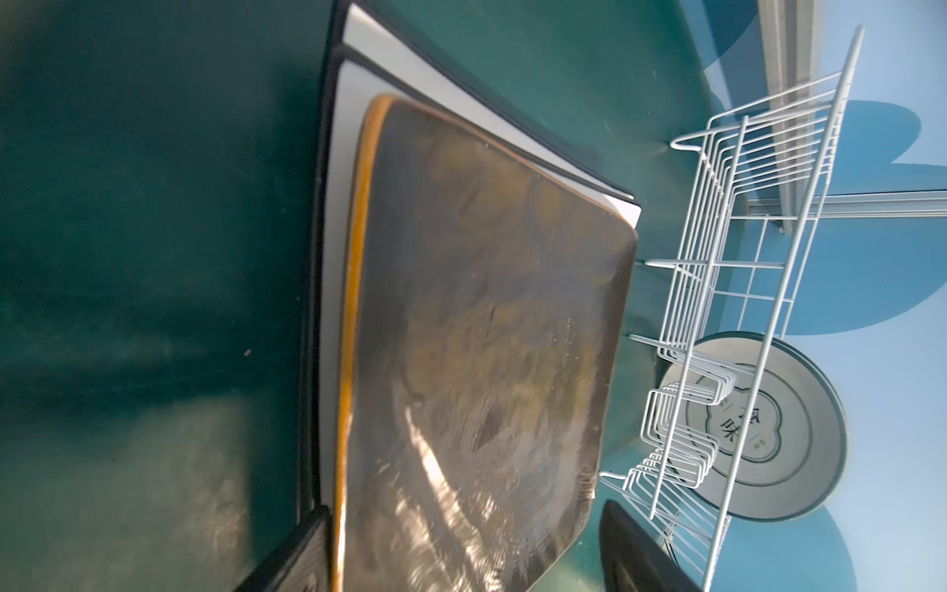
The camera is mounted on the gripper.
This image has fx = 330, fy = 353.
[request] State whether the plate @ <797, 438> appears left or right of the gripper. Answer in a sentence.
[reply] In the photo, the plate @ <797, 438> is found to the right of the gripper.
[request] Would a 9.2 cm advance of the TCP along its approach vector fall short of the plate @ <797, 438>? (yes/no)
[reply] yes
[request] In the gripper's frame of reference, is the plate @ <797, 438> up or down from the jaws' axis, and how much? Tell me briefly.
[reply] Go 16.4 cm down.
